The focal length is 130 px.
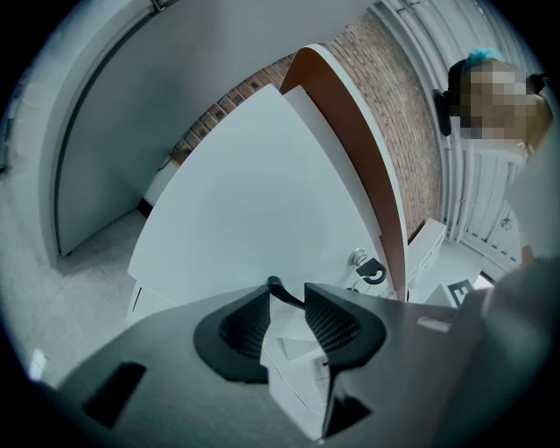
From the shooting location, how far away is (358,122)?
111 millimetres

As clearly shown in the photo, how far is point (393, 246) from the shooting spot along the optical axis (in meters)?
0.245

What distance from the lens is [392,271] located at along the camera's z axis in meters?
0.352

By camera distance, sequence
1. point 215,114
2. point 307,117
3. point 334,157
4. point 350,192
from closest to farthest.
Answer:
1. point 307,117
2. point 334,157
3. point 350,192
4. point 215,114

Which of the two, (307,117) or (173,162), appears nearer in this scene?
(307,117)

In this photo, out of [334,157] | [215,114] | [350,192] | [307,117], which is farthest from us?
[215,114]

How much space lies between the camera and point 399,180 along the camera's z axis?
899mm

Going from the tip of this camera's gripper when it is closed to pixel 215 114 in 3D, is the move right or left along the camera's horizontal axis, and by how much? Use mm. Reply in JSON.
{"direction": "left", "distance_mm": 331}

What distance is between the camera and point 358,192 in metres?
0.201

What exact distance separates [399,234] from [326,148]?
0.200 m

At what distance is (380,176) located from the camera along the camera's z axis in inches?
5.78

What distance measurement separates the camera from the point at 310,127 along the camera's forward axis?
146 millimetres

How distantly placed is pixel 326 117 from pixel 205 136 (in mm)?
634

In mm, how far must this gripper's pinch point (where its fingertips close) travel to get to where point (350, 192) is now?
166

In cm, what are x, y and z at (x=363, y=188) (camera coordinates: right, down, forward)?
(13.5, -5.6, 20.0)

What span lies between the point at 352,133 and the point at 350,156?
0.139ft

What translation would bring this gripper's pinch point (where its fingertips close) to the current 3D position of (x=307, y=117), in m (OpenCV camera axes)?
(0.022, -0.185, 0.030)

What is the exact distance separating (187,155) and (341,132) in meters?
0.700

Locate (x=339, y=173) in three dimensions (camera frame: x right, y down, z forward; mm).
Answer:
(82, -71, 180)

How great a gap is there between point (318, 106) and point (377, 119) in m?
0.965

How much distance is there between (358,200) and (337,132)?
116mm

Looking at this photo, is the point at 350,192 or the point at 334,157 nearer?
the point at 334,157

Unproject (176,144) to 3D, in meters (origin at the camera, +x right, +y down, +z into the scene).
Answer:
(-0.523, -0.376, 0.485)

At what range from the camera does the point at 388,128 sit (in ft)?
2.270

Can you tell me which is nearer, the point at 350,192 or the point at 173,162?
the point at 350,192

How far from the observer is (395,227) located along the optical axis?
7.52 inches
